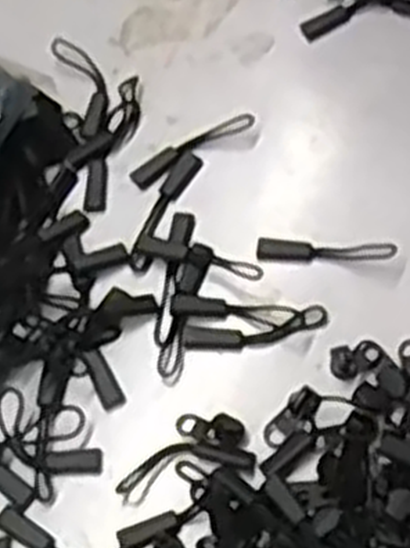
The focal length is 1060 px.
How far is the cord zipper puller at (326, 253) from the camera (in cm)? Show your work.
Edges: (255, 249), (396, 256)
Physical span ≈ 6.0 cm
Apparent span = √((396 − 255)² + (256 − 249)²) = 141 px
Depth = focal length × physical span ÷ apparent span = 1060 × 6.0 ÷ 141 = 45.1 cm
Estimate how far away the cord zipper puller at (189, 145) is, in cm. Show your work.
Edges: (132, 182), (250, 113)
Physical span ≈ 6.2 cm
Apparent span = √((250 − 132)² + (182 − 113)²) = 137 px
Depth = focal length × physical span ÷ apparent span = 1060 × 6.2 ÷ 137 = 48.0 cm
